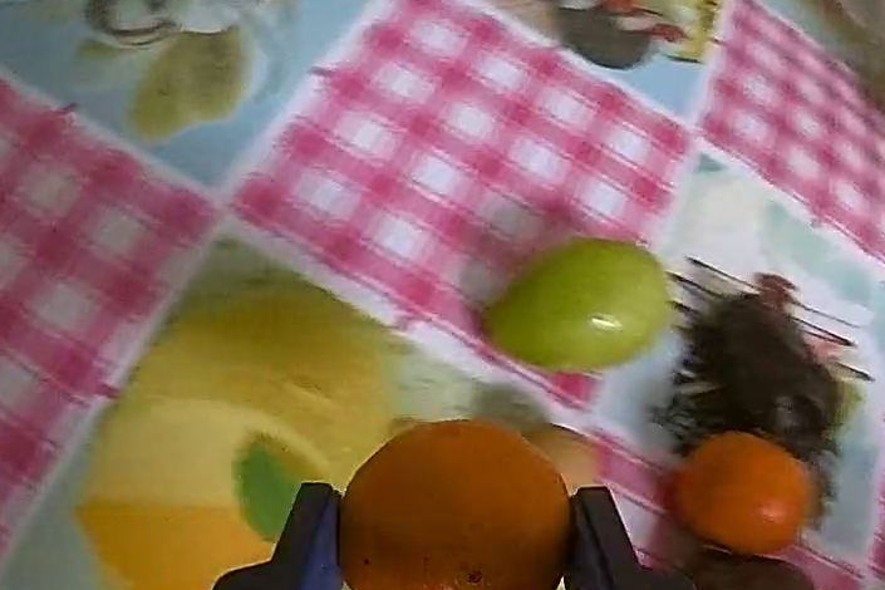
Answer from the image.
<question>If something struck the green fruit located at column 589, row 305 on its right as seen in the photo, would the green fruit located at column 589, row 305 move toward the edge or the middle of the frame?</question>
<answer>The middle</answer>
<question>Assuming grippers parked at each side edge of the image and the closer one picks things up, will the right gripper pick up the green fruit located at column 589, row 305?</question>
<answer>Yes</answer>
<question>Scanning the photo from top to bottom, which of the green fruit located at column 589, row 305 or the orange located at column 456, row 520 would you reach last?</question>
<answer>The orange</answer>
